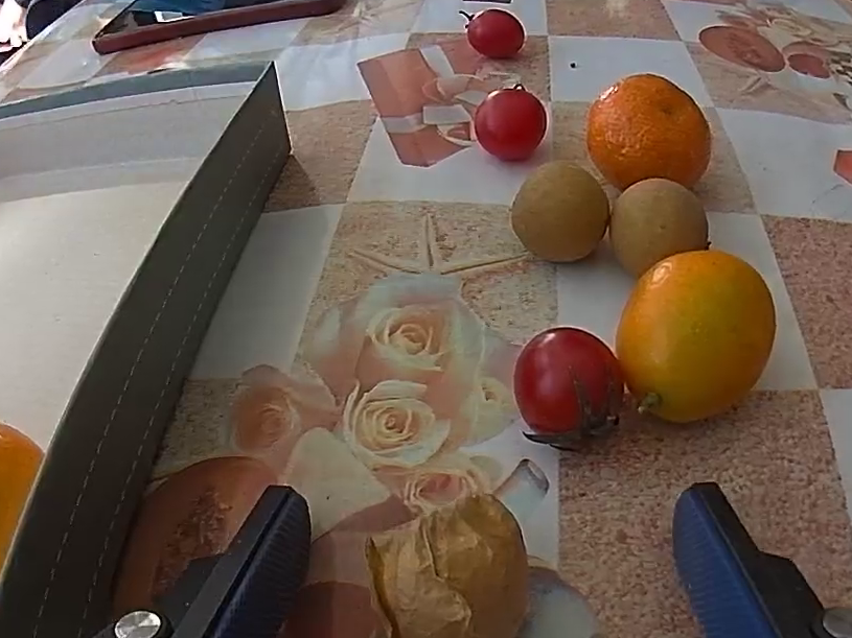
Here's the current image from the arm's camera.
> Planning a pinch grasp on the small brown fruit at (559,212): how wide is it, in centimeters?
2.4 cm
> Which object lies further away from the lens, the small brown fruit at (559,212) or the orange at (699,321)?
The small brown fruit
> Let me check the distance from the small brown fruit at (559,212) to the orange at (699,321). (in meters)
0.051 m
